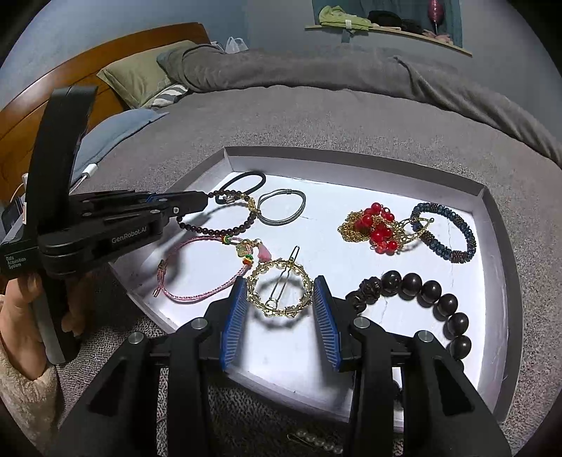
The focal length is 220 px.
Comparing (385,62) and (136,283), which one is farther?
(385,62)

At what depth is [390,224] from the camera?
154 millimetres

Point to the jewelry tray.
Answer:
[490,246]

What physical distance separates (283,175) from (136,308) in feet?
0.65

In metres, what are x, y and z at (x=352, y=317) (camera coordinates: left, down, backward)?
(-0.031, 0.036, -0.082)

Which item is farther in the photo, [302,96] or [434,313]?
[302,96]

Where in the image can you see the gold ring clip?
[279,290]

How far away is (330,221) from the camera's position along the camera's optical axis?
176 millimetres

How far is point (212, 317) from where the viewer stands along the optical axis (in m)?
0.08

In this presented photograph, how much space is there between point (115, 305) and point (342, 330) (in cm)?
18.4

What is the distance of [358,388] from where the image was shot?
5.0 cm

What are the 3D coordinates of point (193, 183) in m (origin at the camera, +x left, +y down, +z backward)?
(0.094, -0.052, -0.221)

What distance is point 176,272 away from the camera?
164 millimetres

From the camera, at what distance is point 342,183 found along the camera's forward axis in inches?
8.10

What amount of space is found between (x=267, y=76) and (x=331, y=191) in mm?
644

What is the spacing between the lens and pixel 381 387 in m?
0.04

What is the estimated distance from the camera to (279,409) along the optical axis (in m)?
0.08

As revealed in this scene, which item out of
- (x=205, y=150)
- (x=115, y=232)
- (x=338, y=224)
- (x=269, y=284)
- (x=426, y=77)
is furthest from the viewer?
(x=426, y=77)

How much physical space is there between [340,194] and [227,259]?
119mm
